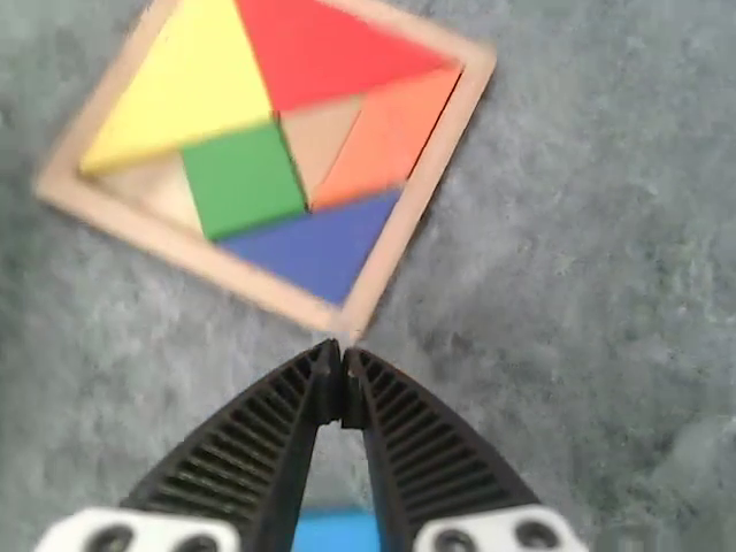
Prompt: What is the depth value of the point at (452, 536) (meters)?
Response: Somewhere near 0.07 m.

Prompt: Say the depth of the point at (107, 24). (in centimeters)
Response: It's 20 cm away.

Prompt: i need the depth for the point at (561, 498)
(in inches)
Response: It's 7 in away.

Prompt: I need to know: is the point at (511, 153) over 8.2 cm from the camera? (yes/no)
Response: Yes.

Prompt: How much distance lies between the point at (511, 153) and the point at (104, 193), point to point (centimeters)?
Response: Roughly 15 cm.

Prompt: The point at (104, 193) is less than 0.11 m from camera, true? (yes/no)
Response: No.

